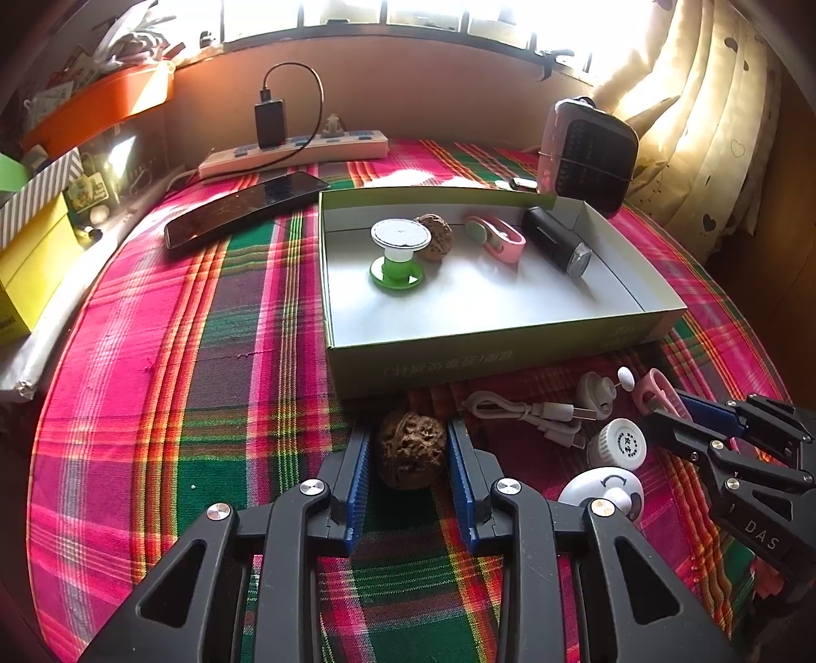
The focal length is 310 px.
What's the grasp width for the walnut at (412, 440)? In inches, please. 0.9 in.
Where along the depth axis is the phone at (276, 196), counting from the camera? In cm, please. 24.6 cm.
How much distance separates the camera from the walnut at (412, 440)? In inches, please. 4.1 in.
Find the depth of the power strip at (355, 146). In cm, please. 33.8 cm.
